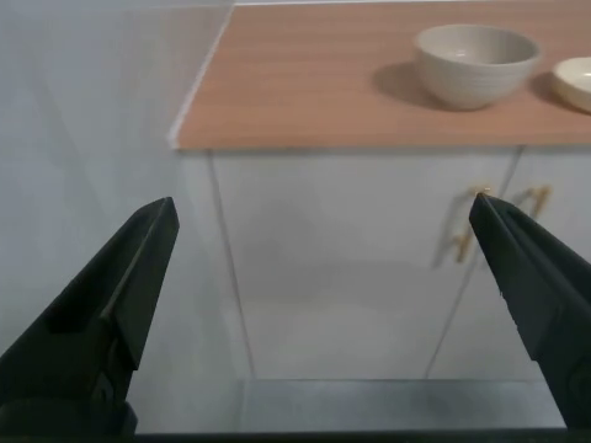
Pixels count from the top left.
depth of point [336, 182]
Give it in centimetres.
about 53.1 cm
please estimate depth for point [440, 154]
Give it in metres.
about 0.497 m
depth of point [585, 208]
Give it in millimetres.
about 572 mm
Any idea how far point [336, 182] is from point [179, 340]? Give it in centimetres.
about 29.0 cm
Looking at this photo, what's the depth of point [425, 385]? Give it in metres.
about 1.046 m
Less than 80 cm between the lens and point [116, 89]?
yep
